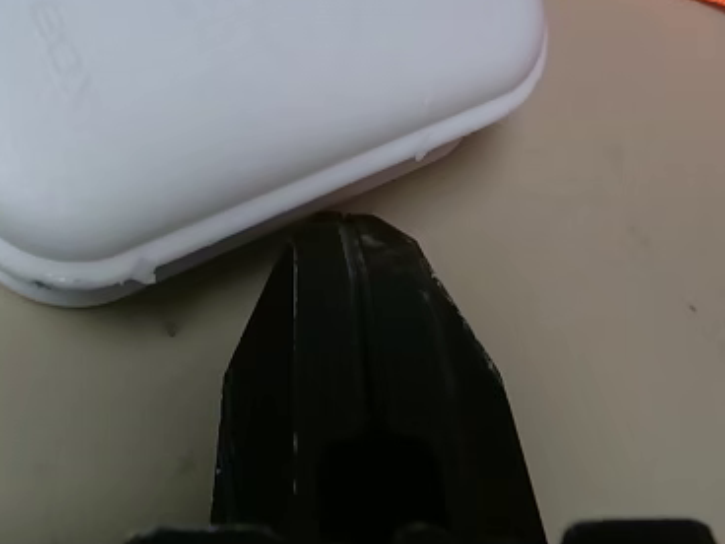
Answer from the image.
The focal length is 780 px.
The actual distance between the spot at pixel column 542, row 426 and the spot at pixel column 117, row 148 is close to 8.2 cm.
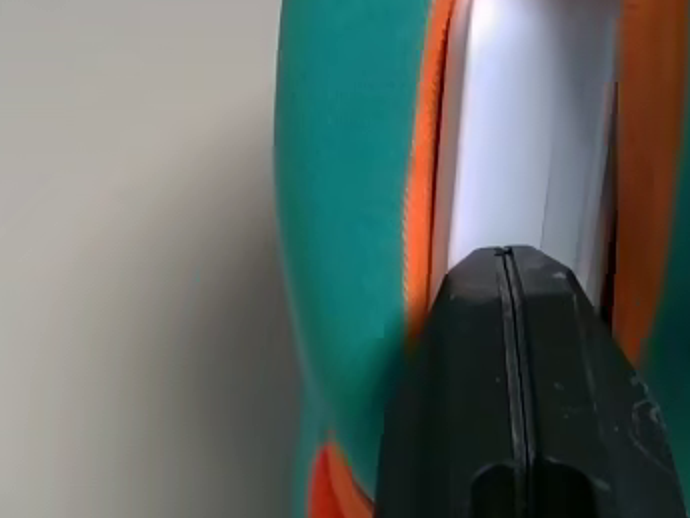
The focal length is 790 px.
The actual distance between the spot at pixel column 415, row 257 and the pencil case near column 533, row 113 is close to 2.7 cm.
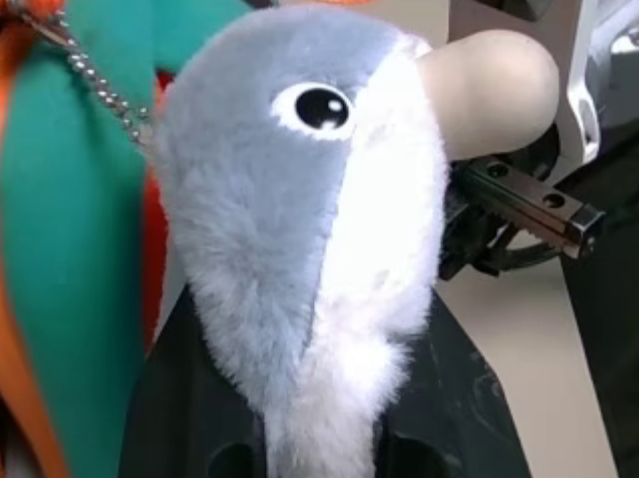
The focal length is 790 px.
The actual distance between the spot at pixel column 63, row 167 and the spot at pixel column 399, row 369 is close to 7.9 cm.
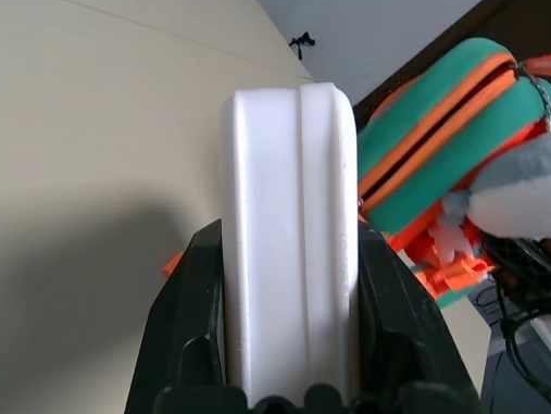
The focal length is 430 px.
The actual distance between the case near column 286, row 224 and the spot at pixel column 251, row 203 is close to 0.9 cm.
